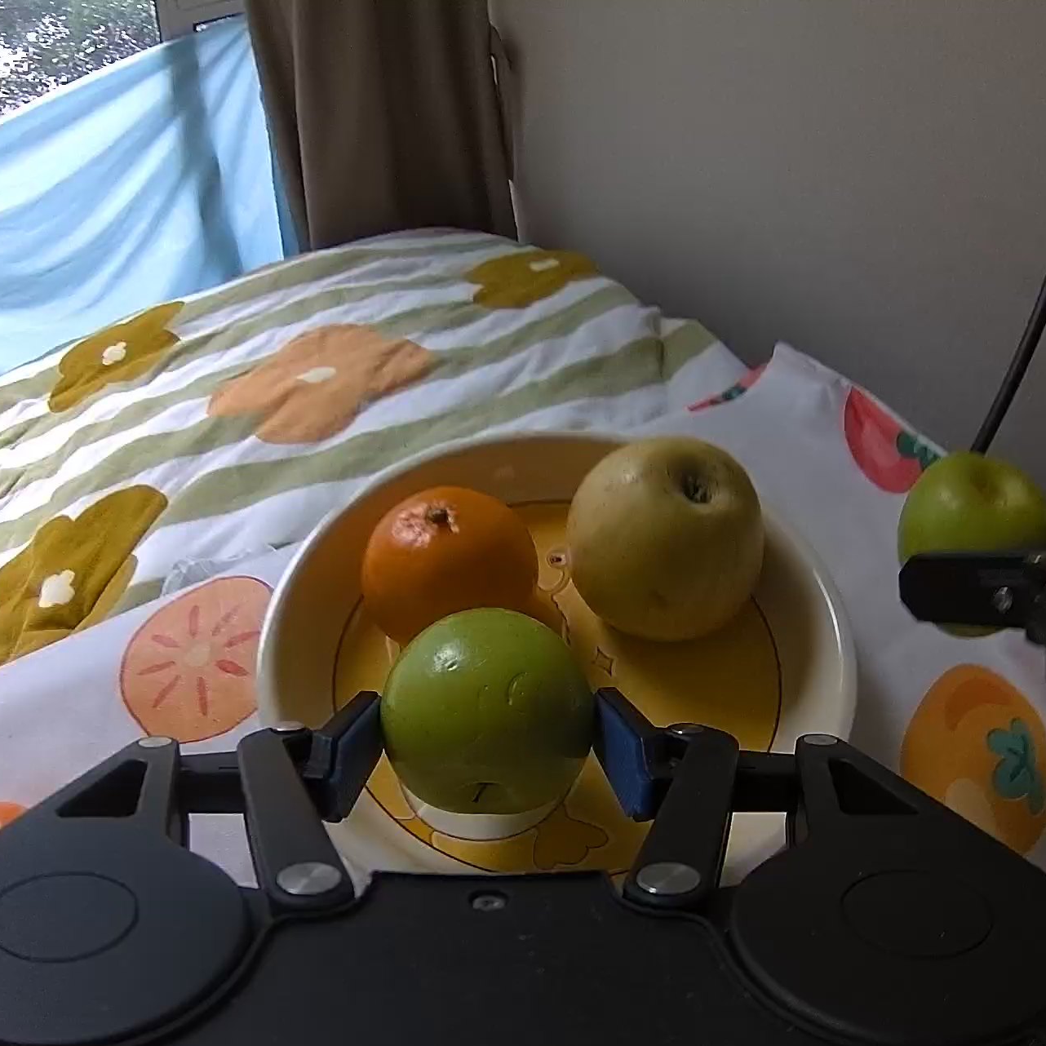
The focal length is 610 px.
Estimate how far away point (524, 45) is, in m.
0.90
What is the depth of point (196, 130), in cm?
98.9
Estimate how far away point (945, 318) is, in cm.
53.5
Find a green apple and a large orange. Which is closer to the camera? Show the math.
Green apple: pixel (488, 705), depth ≈ 12.5 cm
Large orange: pixel (451, 550), depth ≈ 19.5 cm
Comparison: 12.5 < 19.5
Closer: green apple
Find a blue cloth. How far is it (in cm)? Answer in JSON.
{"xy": [125, 192], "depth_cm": 99.8}
